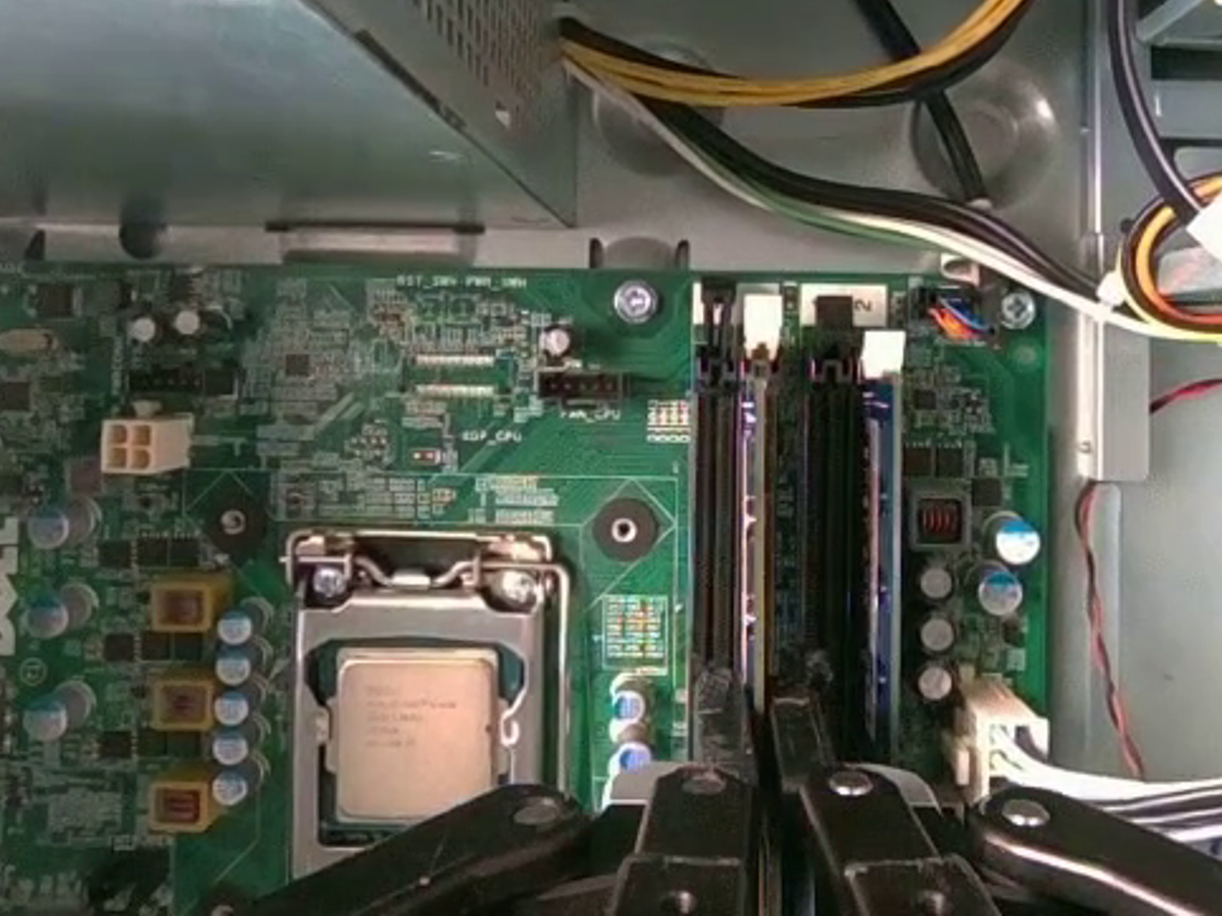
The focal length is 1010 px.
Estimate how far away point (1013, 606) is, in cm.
18.1
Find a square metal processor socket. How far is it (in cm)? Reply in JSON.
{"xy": [413, 714], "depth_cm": 18.4}
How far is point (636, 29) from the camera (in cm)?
20.3
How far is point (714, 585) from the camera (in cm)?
17.5
